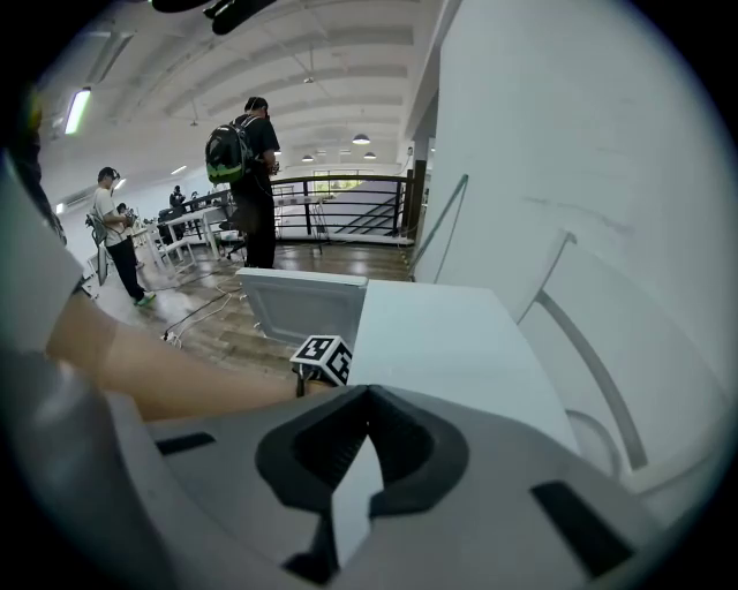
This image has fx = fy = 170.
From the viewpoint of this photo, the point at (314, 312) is 0.414 m away.
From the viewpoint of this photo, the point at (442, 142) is 0.864 m away.
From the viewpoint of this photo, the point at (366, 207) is 2.562 m away.
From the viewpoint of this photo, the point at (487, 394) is 0.158 m away.
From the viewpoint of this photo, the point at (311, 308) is 0.405 m away.
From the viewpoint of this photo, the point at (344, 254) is 2.363 m away.
